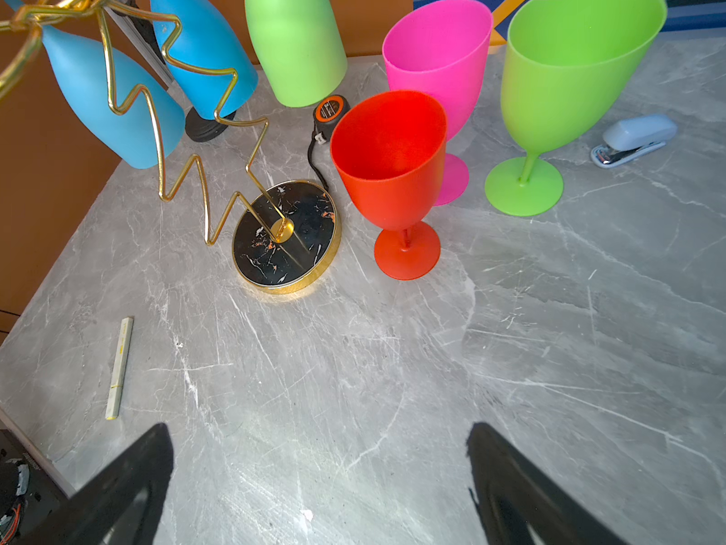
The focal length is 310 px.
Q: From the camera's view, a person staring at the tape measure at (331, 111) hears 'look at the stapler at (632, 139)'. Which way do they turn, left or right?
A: Right
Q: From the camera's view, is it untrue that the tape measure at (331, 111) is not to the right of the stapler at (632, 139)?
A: No
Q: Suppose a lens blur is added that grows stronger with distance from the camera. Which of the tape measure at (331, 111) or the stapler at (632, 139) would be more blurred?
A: The tape measure
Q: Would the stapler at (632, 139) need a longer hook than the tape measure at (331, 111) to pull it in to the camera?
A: No
